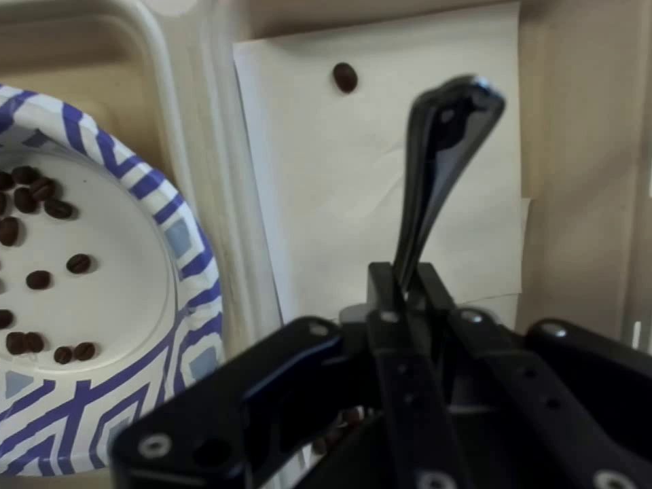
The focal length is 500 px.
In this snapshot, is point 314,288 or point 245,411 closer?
point 245,411

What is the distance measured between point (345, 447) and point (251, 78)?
5.95 inches

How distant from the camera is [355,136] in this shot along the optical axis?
20.8 cm

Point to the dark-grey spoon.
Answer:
(443, 147)

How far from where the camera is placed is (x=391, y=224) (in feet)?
0.731

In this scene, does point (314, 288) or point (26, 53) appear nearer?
point (26, 53)

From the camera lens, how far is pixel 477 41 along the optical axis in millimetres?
199

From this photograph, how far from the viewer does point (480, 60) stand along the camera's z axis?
0.663ft

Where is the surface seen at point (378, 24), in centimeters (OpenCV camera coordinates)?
(2.0, -8.5, 19.3)

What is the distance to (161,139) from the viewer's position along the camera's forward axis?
195 millimetres

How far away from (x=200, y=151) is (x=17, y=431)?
13.8 cm

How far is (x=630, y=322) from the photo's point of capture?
0.215 m

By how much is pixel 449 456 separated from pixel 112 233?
166 mm

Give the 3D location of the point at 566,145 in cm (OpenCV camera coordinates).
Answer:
(10.1, -4.2, 21.5)

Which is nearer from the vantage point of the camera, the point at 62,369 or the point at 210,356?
the point at 210,356

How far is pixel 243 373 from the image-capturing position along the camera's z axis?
0.103 m

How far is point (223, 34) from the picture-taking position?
18.8 centimetres

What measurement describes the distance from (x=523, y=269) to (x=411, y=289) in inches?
3.86
